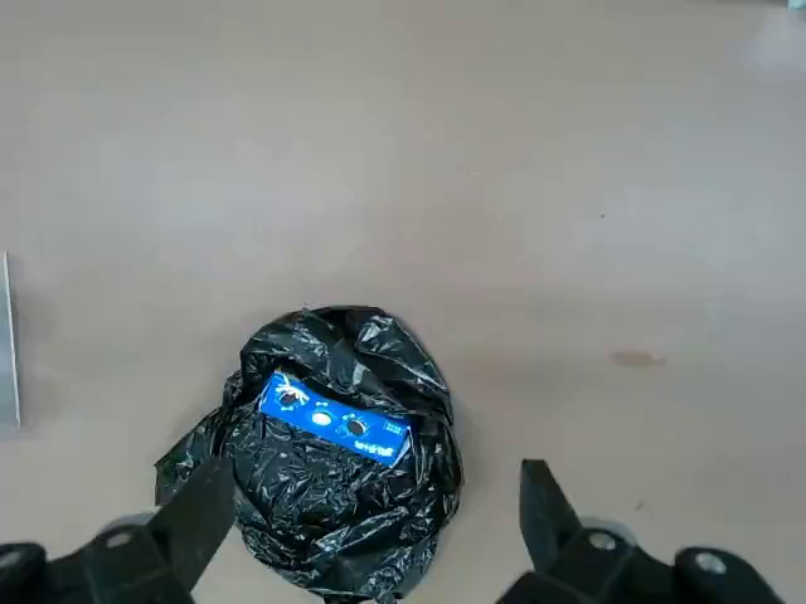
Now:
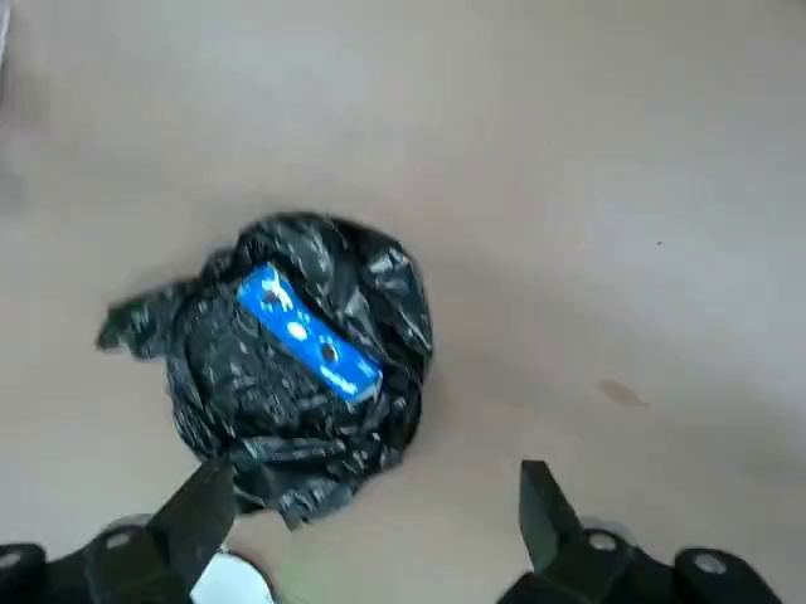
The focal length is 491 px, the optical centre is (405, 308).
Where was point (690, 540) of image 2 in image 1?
[773, 473]
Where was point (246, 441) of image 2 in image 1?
[317, 540]
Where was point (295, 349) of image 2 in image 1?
[327, 436]
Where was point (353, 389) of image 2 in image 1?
[390, 452]
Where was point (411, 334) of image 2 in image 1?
[421, 382]
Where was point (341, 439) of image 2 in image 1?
[402, 504]
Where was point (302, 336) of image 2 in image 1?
[327, 421]
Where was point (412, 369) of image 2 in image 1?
[433, 412]
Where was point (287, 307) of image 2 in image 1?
[304, 401]
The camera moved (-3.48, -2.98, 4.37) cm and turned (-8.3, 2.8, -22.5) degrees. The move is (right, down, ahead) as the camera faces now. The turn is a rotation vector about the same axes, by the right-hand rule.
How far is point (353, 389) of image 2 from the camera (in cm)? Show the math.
Match in image 1: (390, 452)
Lens distortion: small
Without the rotation = (390, 452) rotated by (8.3, -2.8, 22.5) degrees = (328, 359)
Shift in y = 359 − 389 = -30 px
Pixels from centre = 359 − 308 = 51 px
Depth = (focal length × move down − pixels from centre × move ahead) / shift = (491 × (-2.98) − 51 × 4.37) / (-30) = (-1463.18 − 222.87) / (-30) = -1686.05 / (-30) = 56.2 cm
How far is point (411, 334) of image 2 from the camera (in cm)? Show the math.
Match in image 1: (421, 382)
Lens distortion: small
Without the rotation = (421, 382) rotated by (8.3, -2.8, 22.5) degrees = (382, 308)
Shift in x = 382 − 411 = -29 px
Pixels from centre = 382 − 405 = -23 px
Depth = (focal length × move right − pixels from centre × move ahead) / shift = (491 × (-3.48) − (-23) × 4.37) / (-29) = (-1708.68 − (-100.51)) / (-29) = -1608.17 / (-29) = 55.5 cm
